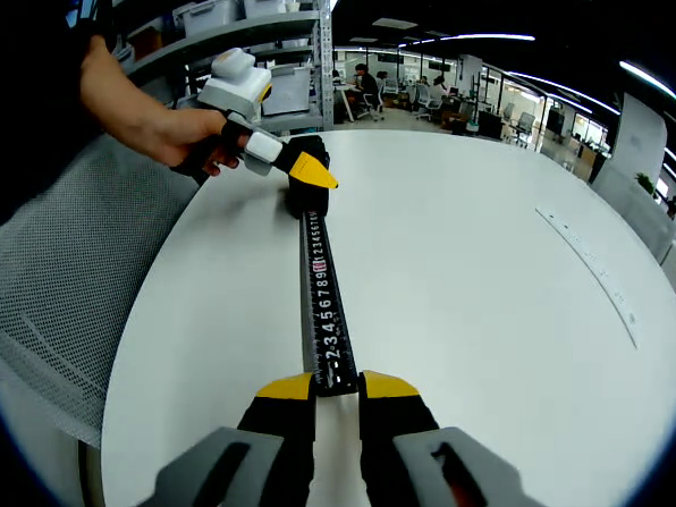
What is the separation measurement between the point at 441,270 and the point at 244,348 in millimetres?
183

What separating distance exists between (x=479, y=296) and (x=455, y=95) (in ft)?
17.494

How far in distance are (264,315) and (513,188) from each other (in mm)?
465

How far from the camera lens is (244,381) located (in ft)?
0.452

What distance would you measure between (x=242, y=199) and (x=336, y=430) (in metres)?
0.314

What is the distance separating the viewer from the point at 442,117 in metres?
3.676

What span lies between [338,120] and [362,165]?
409.7cm

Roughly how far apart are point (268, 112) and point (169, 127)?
3.608 feet

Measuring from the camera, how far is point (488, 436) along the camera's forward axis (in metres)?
0.098

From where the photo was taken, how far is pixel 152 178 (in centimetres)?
28.9

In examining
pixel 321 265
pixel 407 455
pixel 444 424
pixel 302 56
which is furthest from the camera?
pixel 302 56

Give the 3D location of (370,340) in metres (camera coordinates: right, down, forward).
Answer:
(0.023, 0.062, 0.162)

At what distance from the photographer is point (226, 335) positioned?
0.541 ft

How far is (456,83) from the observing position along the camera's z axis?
413.0cm

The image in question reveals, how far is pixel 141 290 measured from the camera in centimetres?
19.6

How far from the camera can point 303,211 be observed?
266 millimetres

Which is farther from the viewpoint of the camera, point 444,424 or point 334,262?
point 334,262

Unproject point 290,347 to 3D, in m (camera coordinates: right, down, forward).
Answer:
(-0.034, 0.067, 0.159)

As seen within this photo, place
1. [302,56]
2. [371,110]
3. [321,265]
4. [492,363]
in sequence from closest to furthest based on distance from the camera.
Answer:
[492,363]
[321,265]
[302,56]
[371,110]

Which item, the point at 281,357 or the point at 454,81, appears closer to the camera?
the point at 281,357

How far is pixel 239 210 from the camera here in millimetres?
302

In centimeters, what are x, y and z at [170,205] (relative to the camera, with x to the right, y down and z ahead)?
(-28.3, -8.2, 32.9)

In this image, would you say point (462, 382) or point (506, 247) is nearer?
point (462, 382)
